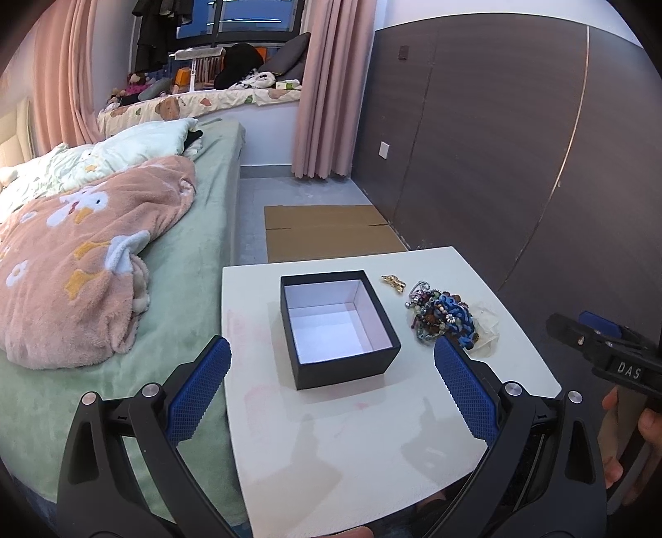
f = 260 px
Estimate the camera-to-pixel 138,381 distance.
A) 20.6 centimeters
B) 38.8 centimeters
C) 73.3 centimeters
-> A
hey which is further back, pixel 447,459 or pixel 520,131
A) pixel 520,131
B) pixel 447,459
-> A
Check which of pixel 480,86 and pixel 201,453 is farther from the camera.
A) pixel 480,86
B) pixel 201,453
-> A
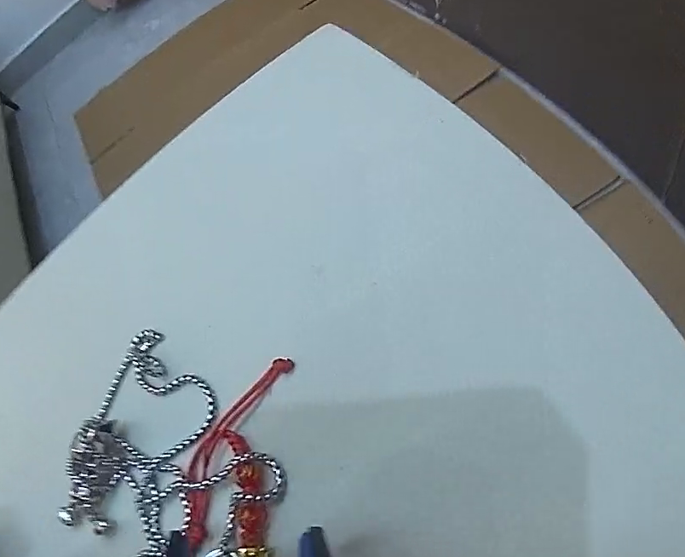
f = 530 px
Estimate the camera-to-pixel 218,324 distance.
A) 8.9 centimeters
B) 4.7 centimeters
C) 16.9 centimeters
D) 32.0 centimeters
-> C
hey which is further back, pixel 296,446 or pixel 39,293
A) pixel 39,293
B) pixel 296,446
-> A
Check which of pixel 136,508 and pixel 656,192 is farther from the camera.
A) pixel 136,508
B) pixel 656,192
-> B
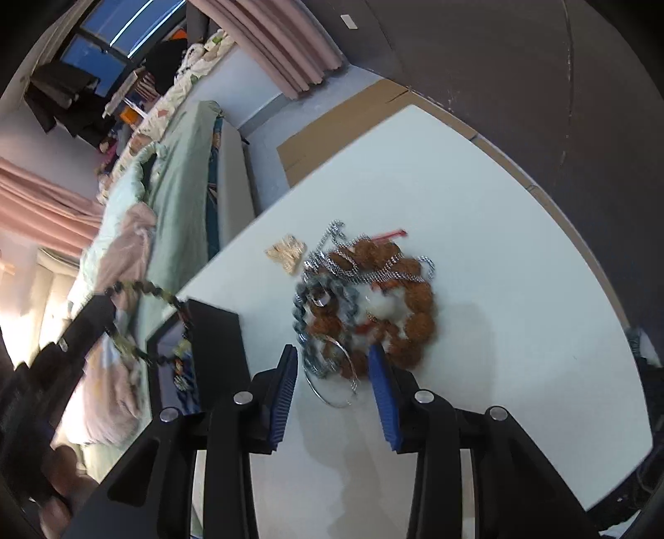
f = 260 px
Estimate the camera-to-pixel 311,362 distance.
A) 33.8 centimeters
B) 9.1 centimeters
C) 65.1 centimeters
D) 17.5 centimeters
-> D
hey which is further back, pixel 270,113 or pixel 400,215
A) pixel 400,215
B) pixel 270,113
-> B
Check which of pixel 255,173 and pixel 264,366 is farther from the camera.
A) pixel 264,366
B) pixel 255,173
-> B
